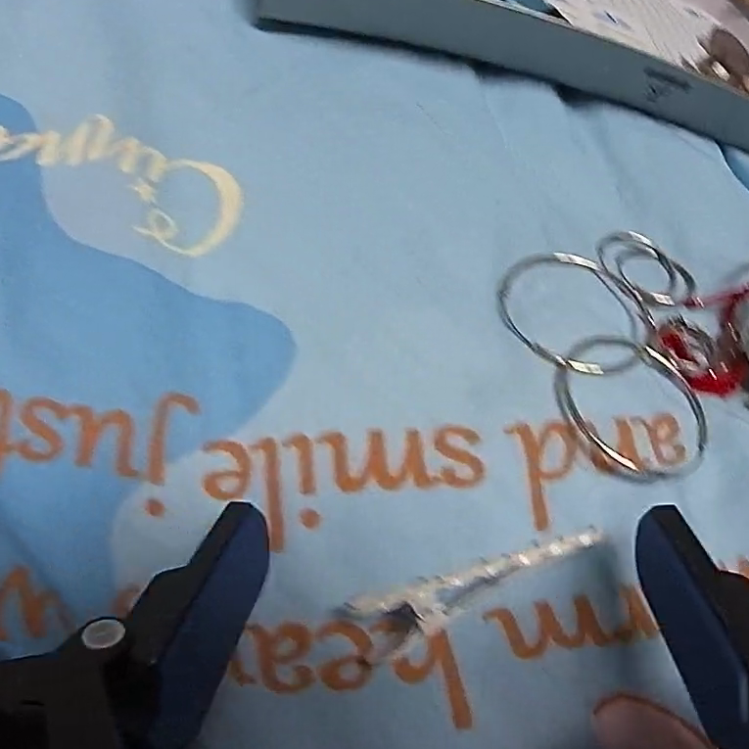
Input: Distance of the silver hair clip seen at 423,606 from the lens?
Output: 4.3 inches
